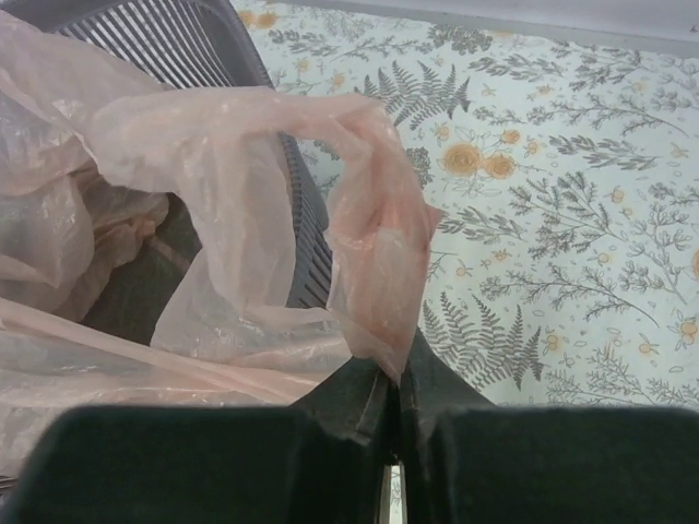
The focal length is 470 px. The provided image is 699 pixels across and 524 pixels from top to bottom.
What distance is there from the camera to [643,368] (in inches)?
14.96

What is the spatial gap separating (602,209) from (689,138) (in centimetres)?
11.8

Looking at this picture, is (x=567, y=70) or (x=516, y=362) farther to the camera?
(x=567, y=70)

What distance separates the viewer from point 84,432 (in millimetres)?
35

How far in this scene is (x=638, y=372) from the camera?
380mm

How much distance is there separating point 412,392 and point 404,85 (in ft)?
1.73

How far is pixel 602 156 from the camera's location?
457 millimetres

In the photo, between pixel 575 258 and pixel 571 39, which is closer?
pixel 575 258

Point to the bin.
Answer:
[303, 235]

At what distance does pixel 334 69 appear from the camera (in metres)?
0.59

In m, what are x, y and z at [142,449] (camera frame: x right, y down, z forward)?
(-0.014, 0.013, 0.034)

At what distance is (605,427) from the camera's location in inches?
1.22

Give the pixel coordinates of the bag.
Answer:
(259,141)

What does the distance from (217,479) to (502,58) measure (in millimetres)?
588

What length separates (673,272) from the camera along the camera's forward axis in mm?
400

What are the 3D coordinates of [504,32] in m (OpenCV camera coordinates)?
(0.183, -0.273, 0.544)

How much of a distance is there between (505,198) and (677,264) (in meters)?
0.17

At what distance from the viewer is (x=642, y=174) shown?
17.27 inches

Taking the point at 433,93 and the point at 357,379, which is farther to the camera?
the point at 433,93
